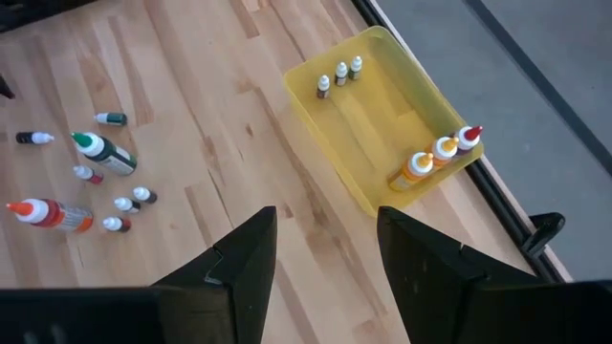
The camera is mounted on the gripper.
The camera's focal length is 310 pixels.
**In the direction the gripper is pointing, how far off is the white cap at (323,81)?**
I'd say 40.3 cm.

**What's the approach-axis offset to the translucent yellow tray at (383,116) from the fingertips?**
41.5 cm in the pointing direction.

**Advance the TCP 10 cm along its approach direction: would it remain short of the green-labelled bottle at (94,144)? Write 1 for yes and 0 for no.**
1

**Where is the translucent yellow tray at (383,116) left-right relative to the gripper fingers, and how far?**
About 11.9 cm to the right, I think.

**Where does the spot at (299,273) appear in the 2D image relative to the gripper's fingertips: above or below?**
In the 2D image, the spot at (299,273) is below the gripper's fingertips.

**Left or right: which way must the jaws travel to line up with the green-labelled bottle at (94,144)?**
Left.

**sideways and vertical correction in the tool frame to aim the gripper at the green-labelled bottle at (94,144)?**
Move the gripper 27.7 cm to the left and 5.2 cm down.

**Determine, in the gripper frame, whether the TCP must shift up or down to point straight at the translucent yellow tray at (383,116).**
Move the gripper down.

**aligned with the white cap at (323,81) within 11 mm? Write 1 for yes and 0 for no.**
0

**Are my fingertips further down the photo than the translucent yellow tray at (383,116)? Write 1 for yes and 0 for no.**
1.

